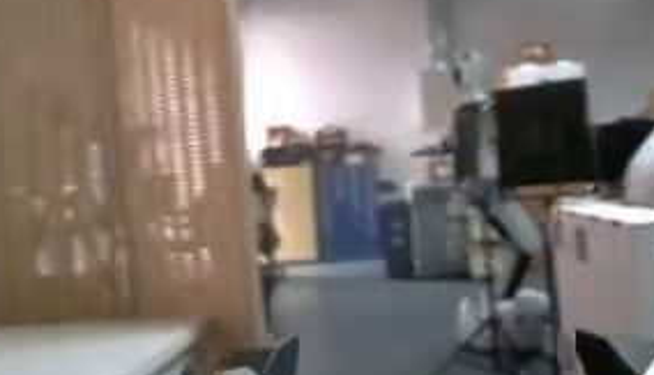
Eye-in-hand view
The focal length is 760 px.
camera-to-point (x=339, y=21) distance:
690cm
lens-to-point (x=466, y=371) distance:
355cm
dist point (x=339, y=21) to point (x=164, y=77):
565cm
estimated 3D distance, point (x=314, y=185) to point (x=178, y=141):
565cm
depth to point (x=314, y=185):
705cm
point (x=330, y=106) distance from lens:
694cm
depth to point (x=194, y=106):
135cm
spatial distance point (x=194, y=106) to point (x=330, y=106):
563cm
